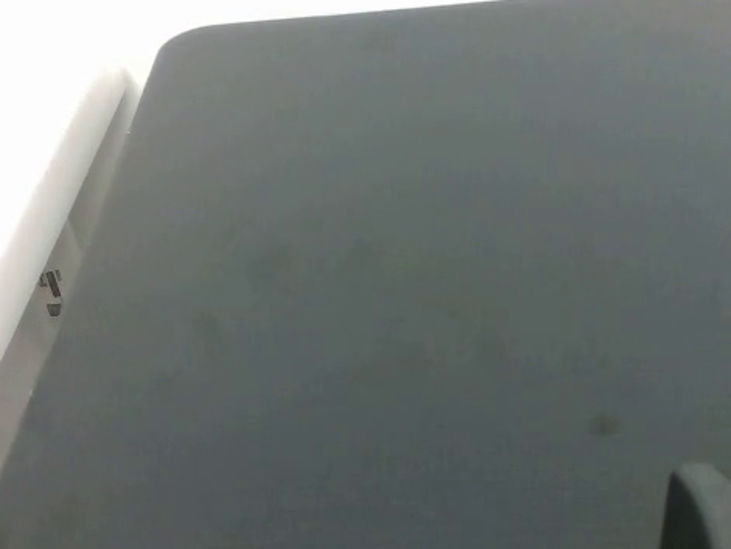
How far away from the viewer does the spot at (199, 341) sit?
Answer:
0.361 m or so.
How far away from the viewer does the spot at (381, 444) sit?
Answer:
0.313 m or so.
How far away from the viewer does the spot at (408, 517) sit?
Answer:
0.290 m or so.
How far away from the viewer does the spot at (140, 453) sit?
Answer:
0.322 m or so.
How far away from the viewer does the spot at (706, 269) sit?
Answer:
0.360 m or so.
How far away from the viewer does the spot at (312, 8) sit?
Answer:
0.566 m or so.
